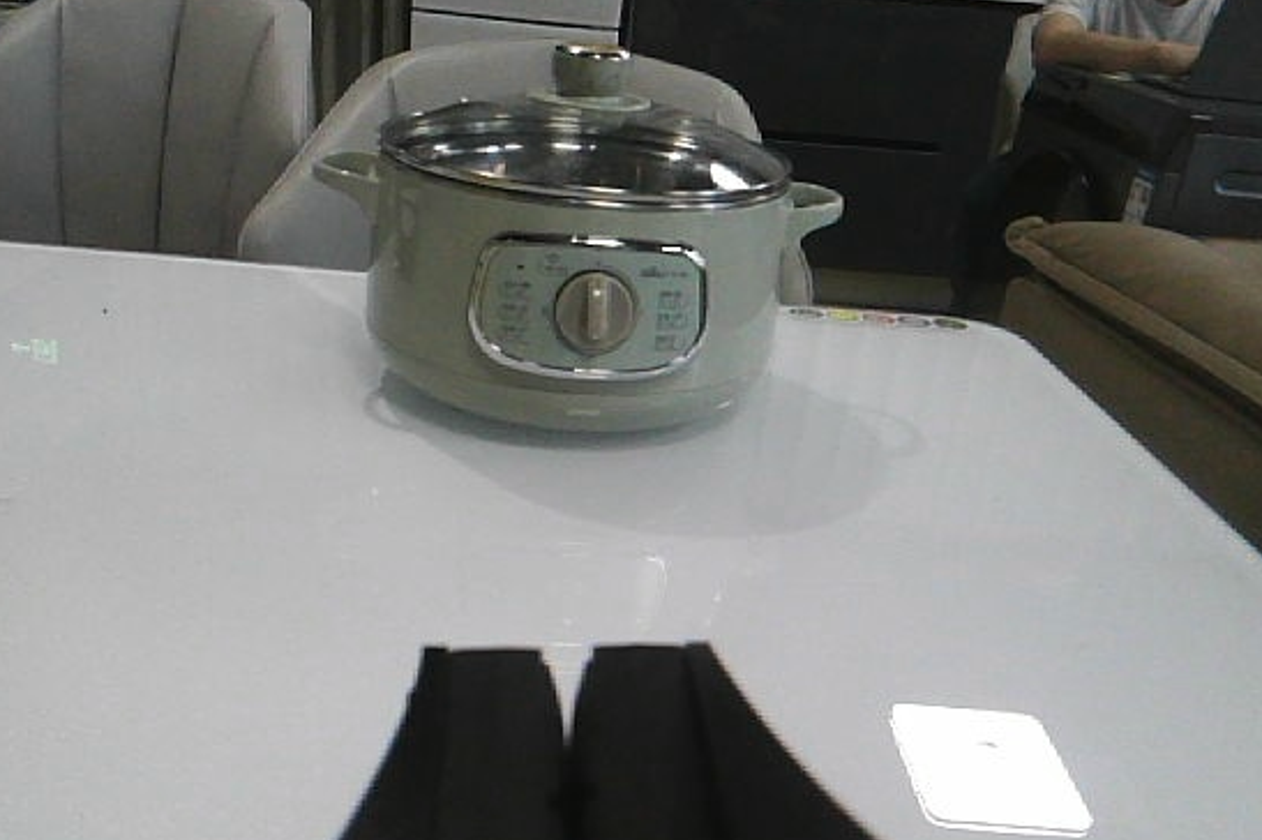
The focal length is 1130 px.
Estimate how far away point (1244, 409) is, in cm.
121.6
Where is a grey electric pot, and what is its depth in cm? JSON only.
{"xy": [580, 248], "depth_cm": 56.0}
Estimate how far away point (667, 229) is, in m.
0.568
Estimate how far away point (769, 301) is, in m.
0.643
